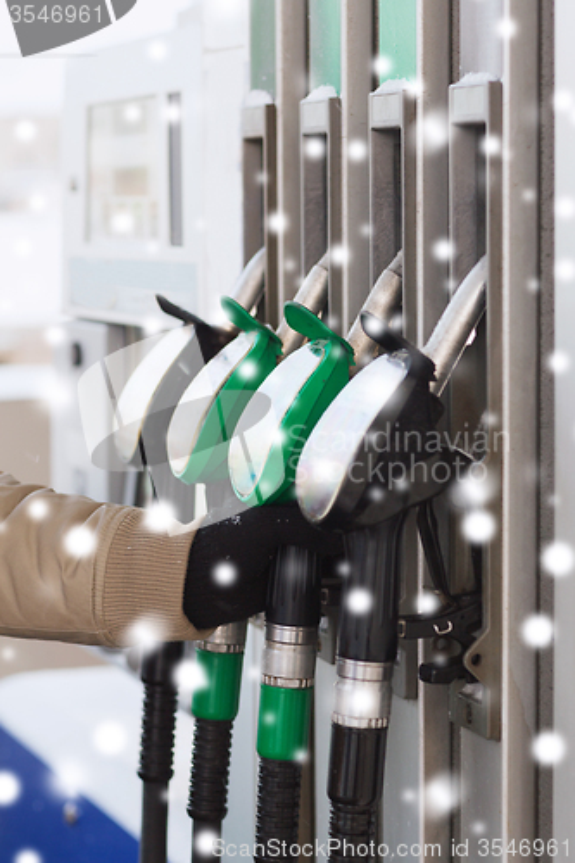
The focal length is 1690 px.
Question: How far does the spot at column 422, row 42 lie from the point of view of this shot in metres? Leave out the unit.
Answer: 1.40

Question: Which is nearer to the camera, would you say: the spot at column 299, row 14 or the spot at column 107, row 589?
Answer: spot at column 107, row 589

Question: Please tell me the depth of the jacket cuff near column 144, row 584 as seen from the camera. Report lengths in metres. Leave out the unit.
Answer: 1.36

